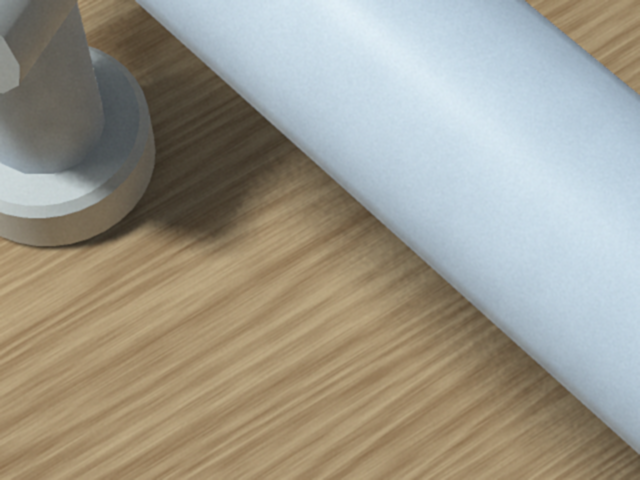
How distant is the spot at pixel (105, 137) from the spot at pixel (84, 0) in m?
roughly 0.108 metres
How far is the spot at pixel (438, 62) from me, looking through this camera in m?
roughly 0.320 metres
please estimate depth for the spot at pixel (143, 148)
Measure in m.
roughly 0.729 metres
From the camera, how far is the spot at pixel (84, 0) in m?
roughly 0.806 metres
